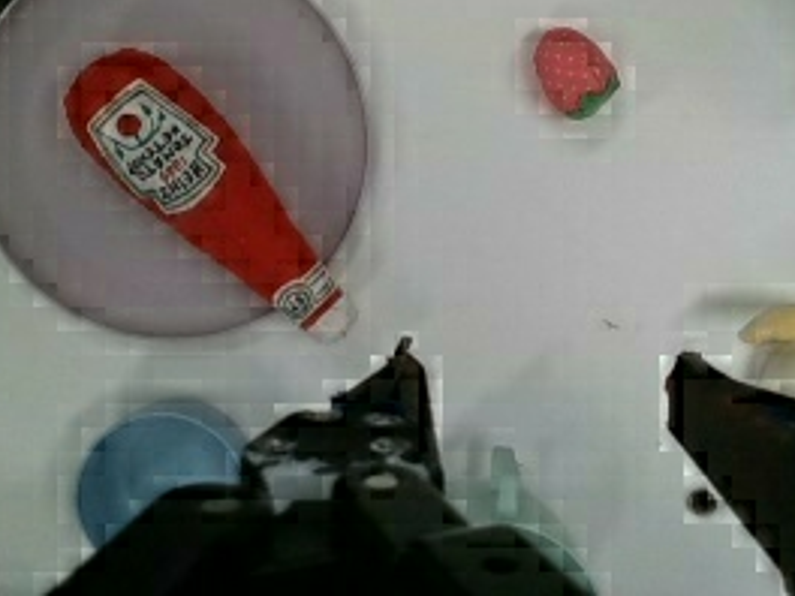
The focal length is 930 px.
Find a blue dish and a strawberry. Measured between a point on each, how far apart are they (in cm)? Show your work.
Blue dish: at (149, 468), depth ≈ 54.9 cm
Strawberry: at (576, 70), depth ≈ 57.8 cm
Offset in the image plane ≈ 35.2 cm
Depth offset = 57.8 - 54.9 = 2.9 cm
Distance = √(offset in the image plane² + depth offset²) = √(35.2² + 2.9²) = 35.3 cm
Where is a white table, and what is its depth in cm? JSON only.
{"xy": [561, 236], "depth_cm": 59.4}
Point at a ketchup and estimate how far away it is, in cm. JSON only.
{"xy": [203, 197], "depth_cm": 52.6}
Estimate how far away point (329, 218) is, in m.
0.570
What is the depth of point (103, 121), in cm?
52.4
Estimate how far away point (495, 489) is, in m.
0.580
